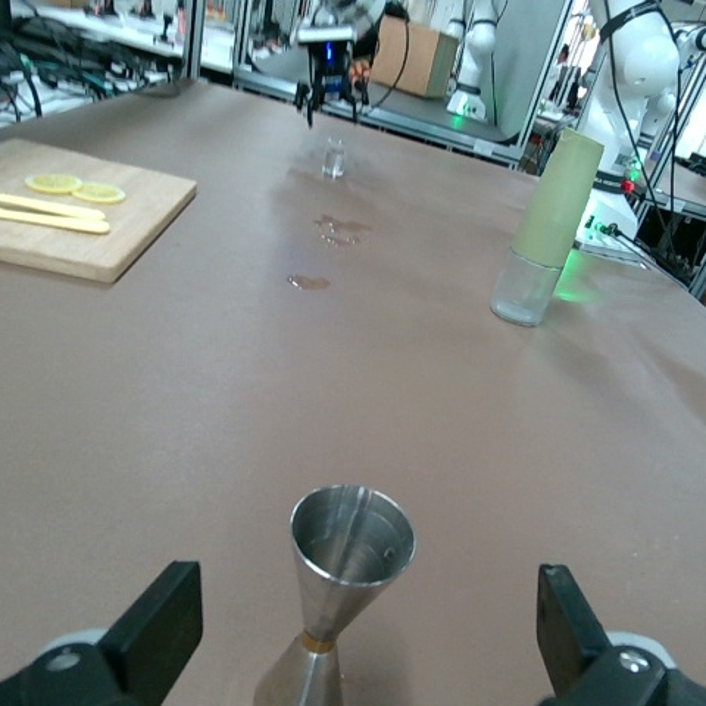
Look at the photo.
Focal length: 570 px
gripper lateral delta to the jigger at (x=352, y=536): left 0.5 inches
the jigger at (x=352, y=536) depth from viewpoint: 8.8 inches
